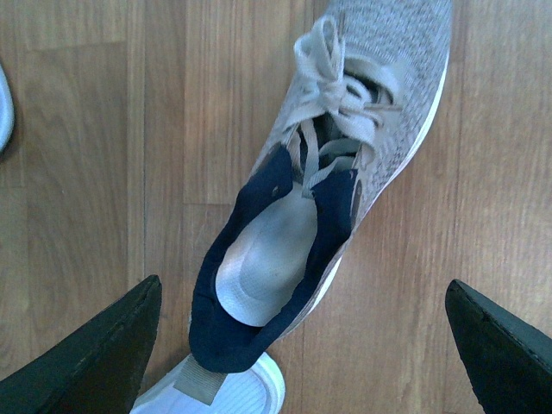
Relative to the camera, the spot at pixel (x=486, y=395) sits at a depth of 0.082 meters.
The spot at pixel (x=433, y=118) lies at a distance from the spot at pixel (x=454, y=159) of about 0.032 meters.
The distance from the camera to the spot at pixel (x=28, y=105) is 0.307 meters.
The spot at pixel (x=433, y=118) lies at roughly 0.241 meters from the camera.
In the depth comparison of the spot at pixel (x=454, y=159) and the spot at pixel (x=216, y=272), the closer one is the spot at pixel (x=216, y=272).
Along the camera's viewing axis, the spot at pixel (x=200, y=38) is 0.276 meters out.
